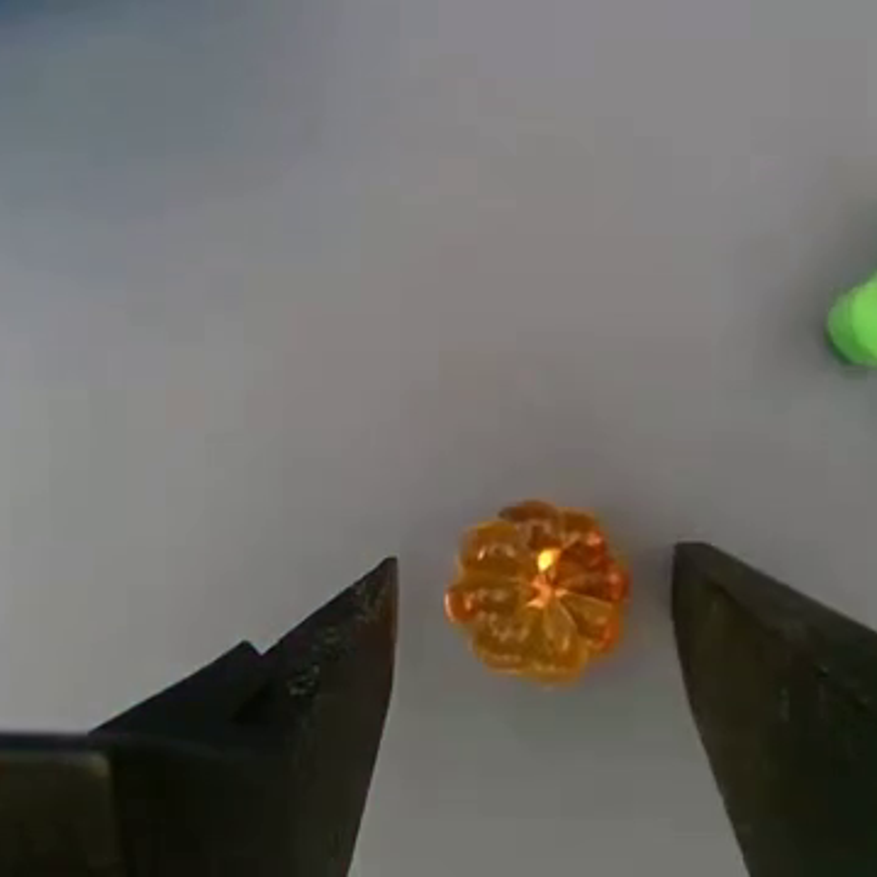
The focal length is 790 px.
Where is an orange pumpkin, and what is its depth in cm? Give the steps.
Pixel: (532, 600)
Endpoints: (518, 672), (559, 509)
Size in the image = √((559 − 518)² + (672 − 509)²) = 168 px
Physical size ≈ 2.2 cm
Depth = focal length × physical size / size in the image = 790 × 2.2 / 168 = 10.3 cm
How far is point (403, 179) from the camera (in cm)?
11.0
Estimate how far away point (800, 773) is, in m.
0.07
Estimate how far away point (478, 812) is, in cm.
10.9
